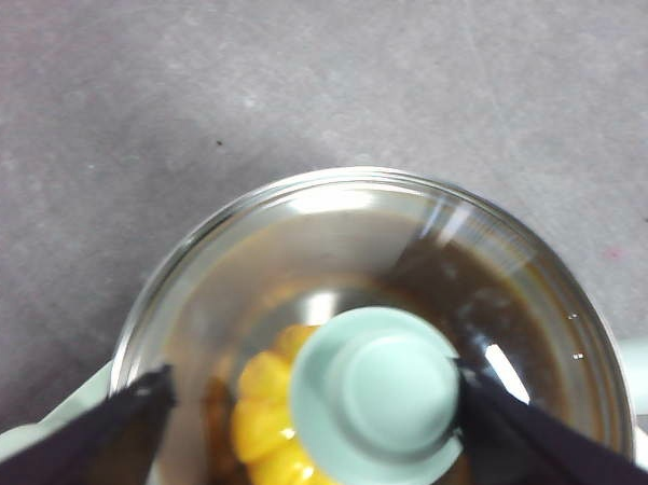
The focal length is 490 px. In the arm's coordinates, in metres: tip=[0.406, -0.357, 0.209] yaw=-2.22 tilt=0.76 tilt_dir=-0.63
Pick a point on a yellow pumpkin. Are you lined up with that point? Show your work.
Yellow pumpkin: at (265, 432)
Going straight down, the gripper lands at: (315, 379)
Error right in the picture ≈ -0.020 m
Error up in the picture ≈ -0.009 m
Picture right, in the arm's axes = (cos(yaw), sin(yaw)) = (cos(-2.22), sin(-2.22)) = (-0.605, -0.797)
Picture up, in the arm's axes = (-sin(yaw), cos(yaw)) = (0.797, -0.605)
Move = error right · picture right + error up · picture up = -0.020 · (-0.605, -0.797) + (-0.009) · (0.797, -0.605) = (0.005, 0.021) m
Target = tip + move = (0.406, -0.357) + (0.005, 0.021) = (0.411, -0.336) m
Length of the move = √(0.005² + 0.021²) = 0.022 m
Lined up (within 0.02 m)? 0.022 ≥ 0.02, so no
